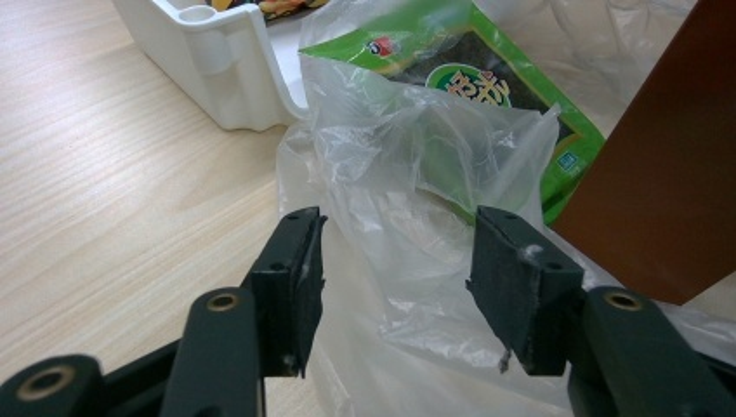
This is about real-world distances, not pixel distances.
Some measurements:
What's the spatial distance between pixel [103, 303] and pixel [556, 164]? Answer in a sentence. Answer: The distance from pixel [103, 303] to pixel [556, 164] is 227 millimetres.
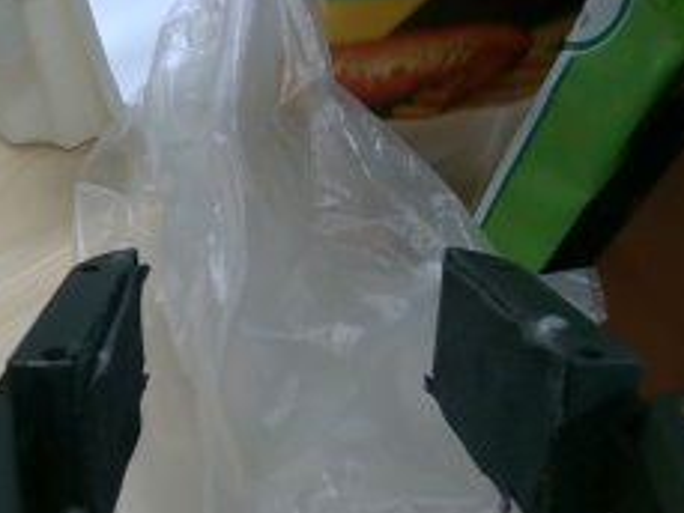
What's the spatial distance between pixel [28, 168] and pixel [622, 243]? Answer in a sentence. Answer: The distance from pixel [28, 168] to pixel [622, 243] is 195 millimetres.
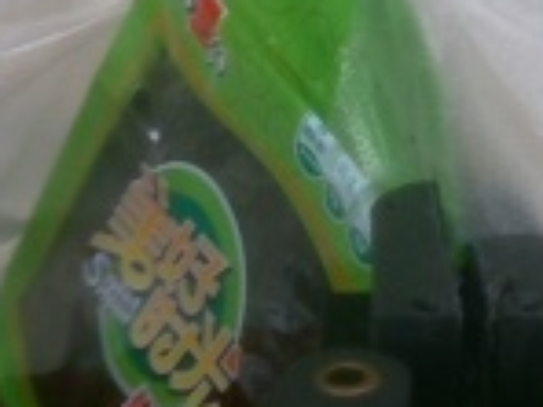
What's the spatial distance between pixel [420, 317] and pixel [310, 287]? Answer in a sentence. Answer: The distance from pixel [420, 317] to pixel [310, 287] is 40 millimetres.
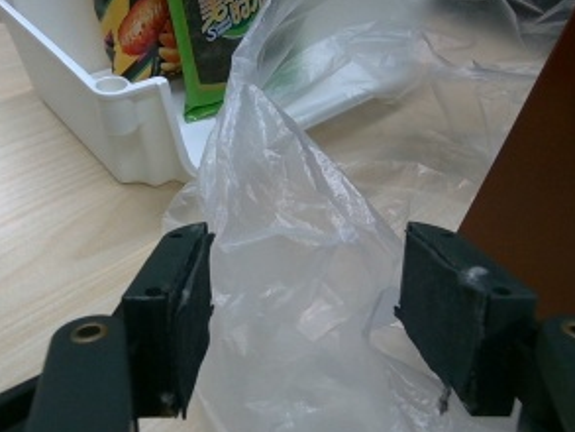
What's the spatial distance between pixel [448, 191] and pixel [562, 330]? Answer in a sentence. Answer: The distance from pixel [448, 191] to pixel [562, 330] is 244 millimetres.
